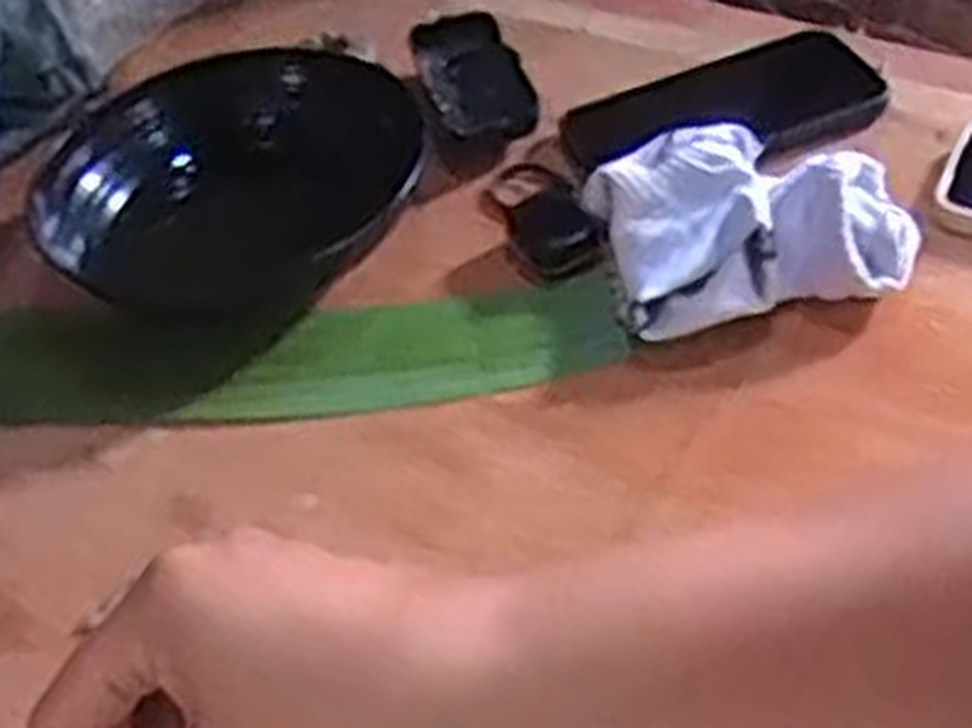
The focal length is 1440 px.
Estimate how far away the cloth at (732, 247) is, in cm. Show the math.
Edges: (615, 286), (915, 222)
Physical size ≈ 14.4 cm
Apparent size = √((915 − 615)² + (286 − 222)²) = 307 px
Distance = focal length × physical size / apparent size = 1440 × 14.4 / 307 = 67.5 cm
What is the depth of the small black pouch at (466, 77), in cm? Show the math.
Edges: (443, 16), (504, 142)
Physical size ≈ 7.7 cm
Apparent size = √((504 − 443)² + (142 − 16)²) = 140 px
Distance = focal length × physical size / apparent size = 1440 × 7.7 / 140 = 79.2 cm
